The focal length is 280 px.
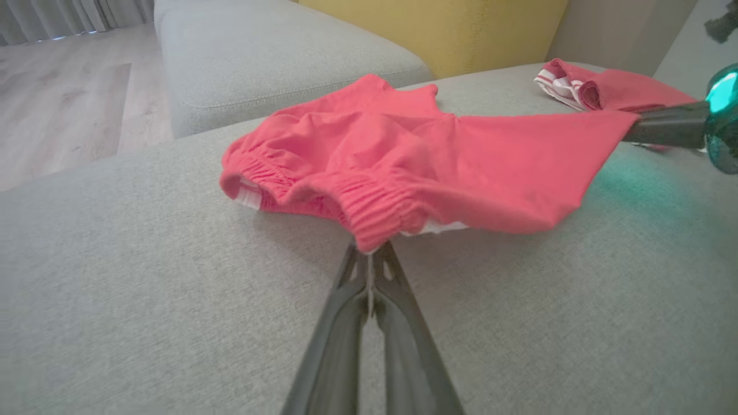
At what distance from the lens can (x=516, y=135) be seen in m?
0.253

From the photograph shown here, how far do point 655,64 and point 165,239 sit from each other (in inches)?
45.37

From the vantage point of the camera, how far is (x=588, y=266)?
196mm

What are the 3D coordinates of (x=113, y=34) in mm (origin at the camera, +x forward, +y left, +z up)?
(2238, 2161, 1568)

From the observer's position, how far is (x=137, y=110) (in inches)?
47.35

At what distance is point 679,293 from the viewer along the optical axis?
0.621 ft

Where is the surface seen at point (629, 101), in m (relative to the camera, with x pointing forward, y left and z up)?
(0.321, -0.311, 0.141)

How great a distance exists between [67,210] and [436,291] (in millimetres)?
316

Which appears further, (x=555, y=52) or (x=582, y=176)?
(x=555, y=52)

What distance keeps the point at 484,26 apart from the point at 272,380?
0.724 meters

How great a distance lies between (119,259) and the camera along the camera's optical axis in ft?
0.633

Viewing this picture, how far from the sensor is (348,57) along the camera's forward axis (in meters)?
0.587

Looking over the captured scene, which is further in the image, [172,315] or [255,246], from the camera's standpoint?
[255,246]

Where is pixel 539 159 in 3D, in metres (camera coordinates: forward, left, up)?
(0.235, -0.144, 0.051)

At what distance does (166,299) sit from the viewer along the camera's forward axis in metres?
0.171

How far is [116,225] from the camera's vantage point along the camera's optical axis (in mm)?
217

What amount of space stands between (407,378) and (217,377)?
0.130 metres

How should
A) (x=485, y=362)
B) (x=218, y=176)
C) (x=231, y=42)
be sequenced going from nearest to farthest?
1. (x=485, y=362)
2. (x=218, y=176)
3. (x=231, y=42)

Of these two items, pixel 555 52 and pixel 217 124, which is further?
pixel 555 52

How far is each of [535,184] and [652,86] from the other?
1.023ft

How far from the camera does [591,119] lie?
23.1 cm

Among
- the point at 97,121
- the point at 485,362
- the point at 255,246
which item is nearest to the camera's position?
the point at 485,362

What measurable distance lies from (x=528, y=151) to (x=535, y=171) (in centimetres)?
2.3
